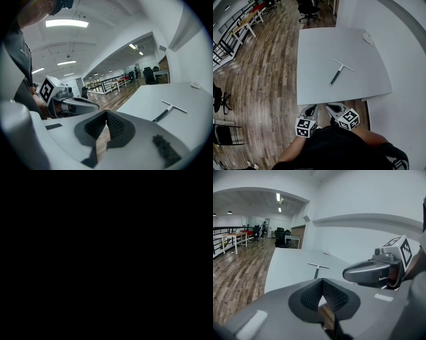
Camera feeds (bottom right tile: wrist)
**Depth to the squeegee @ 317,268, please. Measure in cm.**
52.7 centimetres

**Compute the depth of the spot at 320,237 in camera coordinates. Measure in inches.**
60.8 inches

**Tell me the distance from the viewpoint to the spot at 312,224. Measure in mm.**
1679 millimetres

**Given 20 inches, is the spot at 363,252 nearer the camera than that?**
no

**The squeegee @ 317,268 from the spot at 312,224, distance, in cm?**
158.8 centimetres

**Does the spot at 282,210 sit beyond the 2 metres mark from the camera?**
yes

